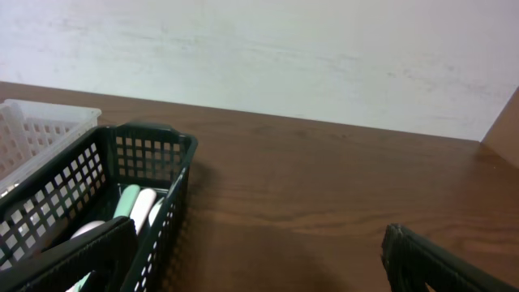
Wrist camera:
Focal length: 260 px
teleop check: sideways distance from claw to the dark basket near (126,154)? Answer in a sentence.

The left/right displacement of the dark basket near (126,154) relative to the tool tip is 6.6 inches left.

In gripper-forward terms, how far away is the dark basket near (126,154) from the tips? Answer in a sentence.

The forward distance from the fingertips along the gripper's pointing direction to the dark basket near (126,154) is 8.8 inches.

Which way, and how far, should the hand shift sideways to be centered on the white basket near (40,125)? Answer in a sentence.

In the left-right direction, the white basket near (40,125) is displaced from the claw by 11.2 inches left.

How far ahead, along the approach direction, is the white basket near (40,125) from the gripper fingers? Answer in a sentence.

Measured along the approach axis, the fingertips are short of the white basket near (40,125) by 9.7 inches.

